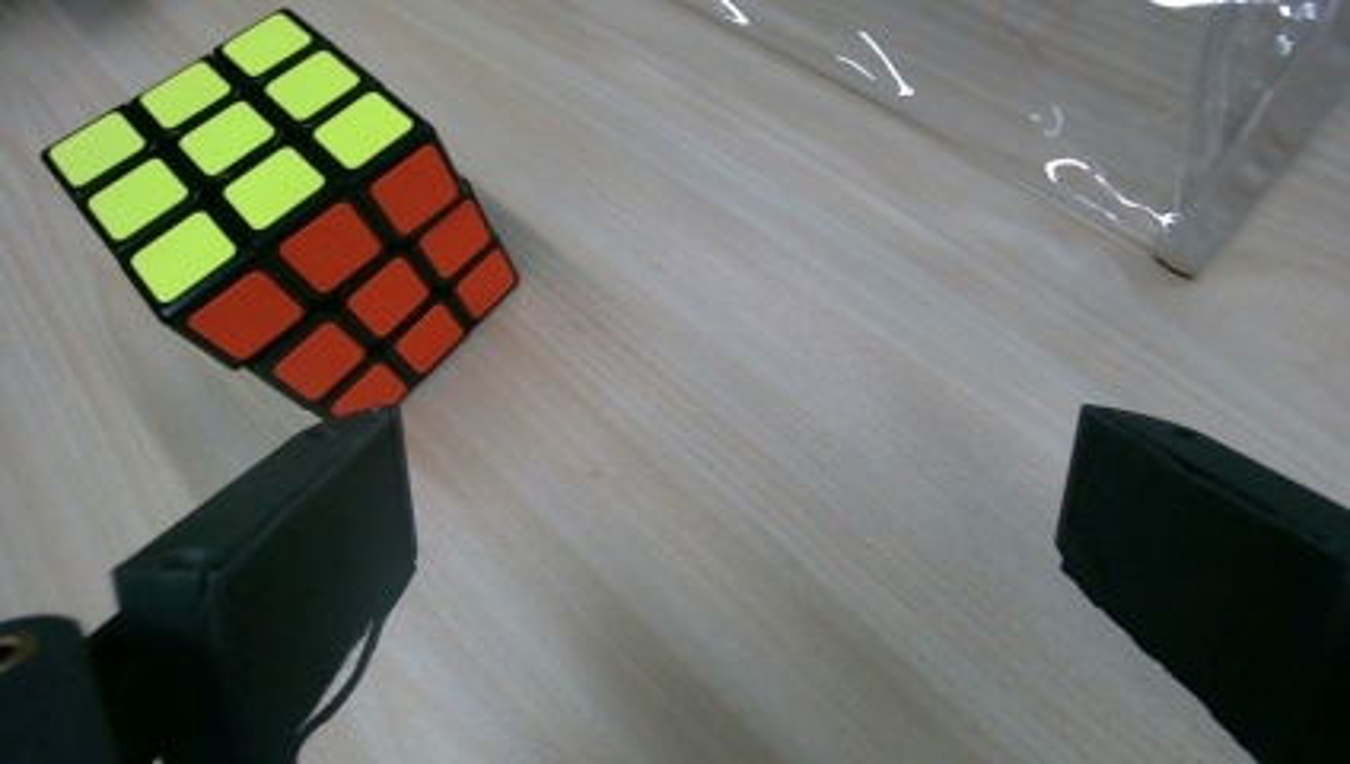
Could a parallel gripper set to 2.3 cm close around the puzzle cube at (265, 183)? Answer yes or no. no
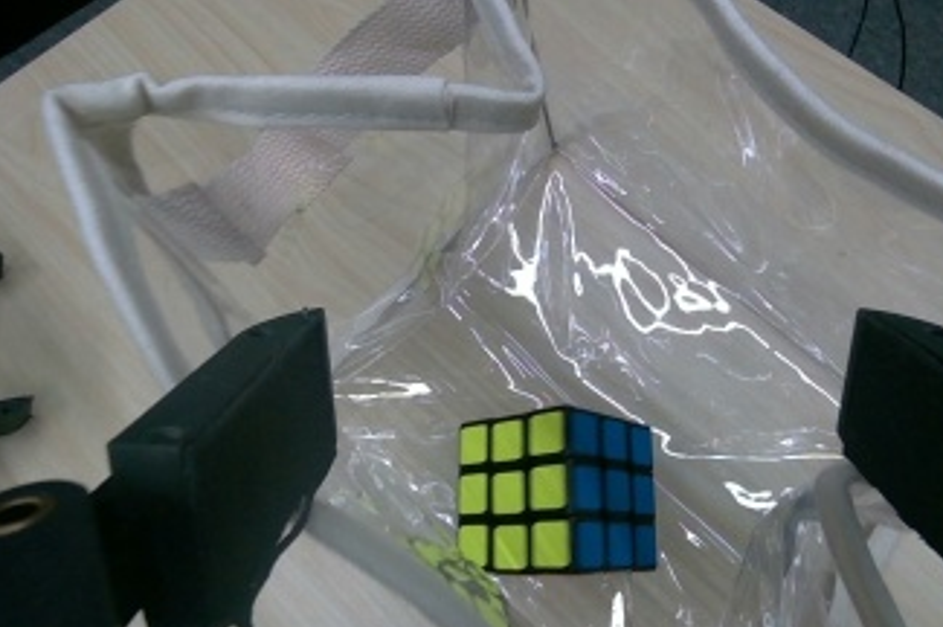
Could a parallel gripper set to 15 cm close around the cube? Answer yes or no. yes
